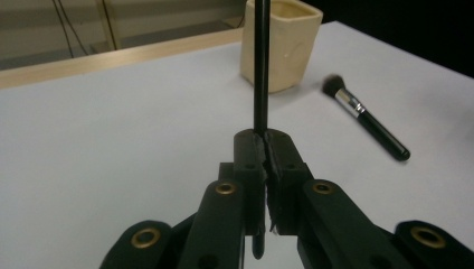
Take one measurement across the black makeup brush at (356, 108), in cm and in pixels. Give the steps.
Physical span ≈ 15.3 cm
Edges: (326, 78), (406, 158)
Span in pixels = √((406 − 326)² + (158 − 78)²) = 113 px
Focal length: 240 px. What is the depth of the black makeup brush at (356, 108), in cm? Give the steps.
Distance = focal length × physical span ÷ span in pixels = 240 × 15.3 ÷ 113 = 32.5 cm
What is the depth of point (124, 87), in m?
0.335
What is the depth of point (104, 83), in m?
0.338
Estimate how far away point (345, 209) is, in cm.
6.2
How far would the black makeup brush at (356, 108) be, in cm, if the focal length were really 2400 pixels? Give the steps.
Distance = focal length × physical span ÷ span in pixels = 2400 × 15.3 ÷ 113 = 325.0 cm
